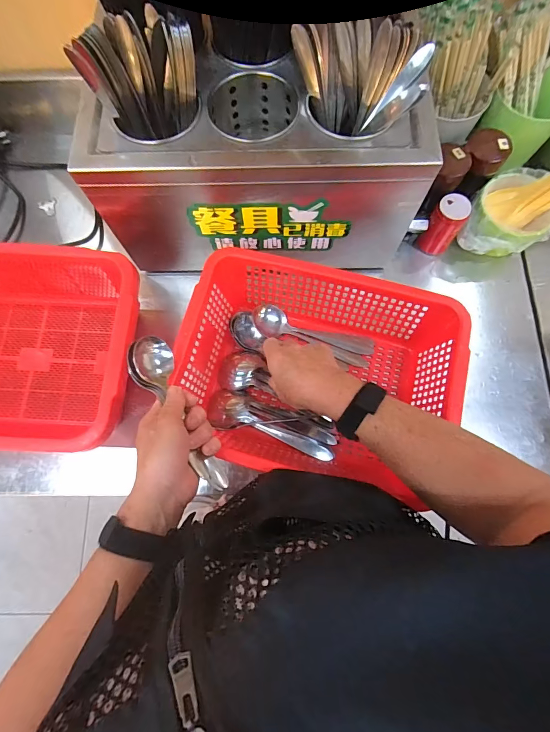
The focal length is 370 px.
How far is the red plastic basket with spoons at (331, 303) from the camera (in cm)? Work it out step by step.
Edge pixels: (174, 342), (462, 406)
True size ≈ 39.7 cm
Size in the image = sqrt((462 - 174)^2 + (406 - 342)^2) = 295 px
Distance from the camera = focal length * true size / size in the image = 370 * 39.7 / 295 = 49.8 cm
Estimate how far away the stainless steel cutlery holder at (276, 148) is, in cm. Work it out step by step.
Edge pixels: (67, 164), (441, 159)
True size ≈ 51.7 cm
Size in the image = sqrt((441 - 67)^2 + (164 - 159)^2) = 374 px
Distance from the camera = focal length * true size / size in the image = 370 * 51.7 / 374 = 51.1 cm
